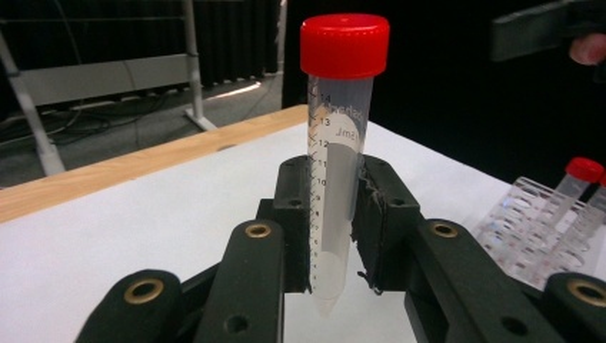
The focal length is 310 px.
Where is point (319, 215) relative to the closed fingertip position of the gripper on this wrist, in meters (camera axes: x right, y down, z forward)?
(-0.005, 0.005, -0.026)

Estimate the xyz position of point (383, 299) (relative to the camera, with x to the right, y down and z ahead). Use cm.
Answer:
(7.1, 11.3, 27.4)

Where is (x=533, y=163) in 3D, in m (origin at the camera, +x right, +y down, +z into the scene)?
(0.557, -0.020, 0.744)

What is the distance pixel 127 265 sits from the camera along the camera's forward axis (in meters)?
0.278

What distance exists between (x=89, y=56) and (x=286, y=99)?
1.062 m

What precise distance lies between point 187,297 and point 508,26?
0.756ft

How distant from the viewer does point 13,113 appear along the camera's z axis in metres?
1.682

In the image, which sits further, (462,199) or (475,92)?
(475,92)

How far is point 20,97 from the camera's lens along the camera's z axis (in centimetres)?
125.5

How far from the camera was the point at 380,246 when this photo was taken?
0.247 ft

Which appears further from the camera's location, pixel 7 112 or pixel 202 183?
pixel 7 112

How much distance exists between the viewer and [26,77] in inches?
50.46

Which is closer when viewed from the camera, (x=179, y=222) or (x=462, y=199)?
(x=179, y=222)

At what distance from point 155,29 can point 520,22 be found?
81.47 inches

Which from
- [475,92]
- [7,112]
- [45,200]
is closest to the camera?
[45,200]

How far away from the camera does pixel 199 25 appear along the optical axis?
2.030 m

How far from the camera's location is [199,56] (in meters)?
2.139

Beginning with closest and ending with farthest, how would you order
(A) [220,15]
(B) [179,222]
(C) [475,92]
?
(B) [179,222] → (C) [475,92] → (A) [220,15]

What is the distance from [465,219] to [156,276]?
38.9cm

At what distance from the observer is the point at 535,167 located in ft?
2.439

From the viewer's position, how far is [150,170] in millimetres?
431

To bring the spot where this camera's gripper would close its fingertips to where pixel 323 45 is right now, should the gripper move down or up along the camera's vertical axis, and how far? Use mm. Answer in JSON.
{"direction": "up", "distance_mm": 33}

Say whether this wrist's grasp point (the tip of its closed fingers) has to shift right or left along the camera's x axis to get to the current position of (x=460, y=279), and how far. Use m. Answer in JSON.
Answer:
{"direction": "right", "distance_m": 0.019}

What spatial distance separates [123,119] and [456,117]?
1764 millimetres

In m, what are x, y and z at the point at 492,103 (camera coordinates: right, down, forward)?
(0.475, -0.172, 0.775)

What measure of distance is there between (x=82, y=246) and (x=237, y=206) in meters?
0.152

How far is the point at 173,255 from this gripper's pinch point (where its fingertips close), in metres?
0.233
